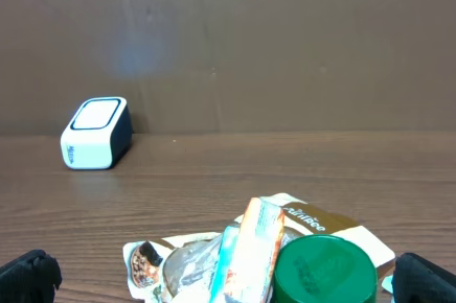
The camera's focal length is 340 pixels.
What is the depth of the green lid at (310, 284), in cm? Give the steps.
Actual span: about 6.1 cm
Opposite edges: (275, 284), (377, 284)
Apparent span = 377 - 275 = 102 px
Depth = focal length * actual span / apparent span = 340 * 6.1 / 102 = 20.3 cm
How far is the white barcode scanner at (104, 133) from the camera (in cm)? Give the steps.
Actual span: about 11.4 cm
Opposite edges: (63, 133), (132, 133)
Apparent span = 132 - 63 = 69 px
Depth = focal length * actual span / apparent span = 340 * 11.4 / 69 = 56.2 cm
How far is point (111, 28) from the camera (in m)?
0.616
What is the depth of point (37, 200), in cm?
49.8
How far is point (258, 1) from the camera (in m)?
0.540
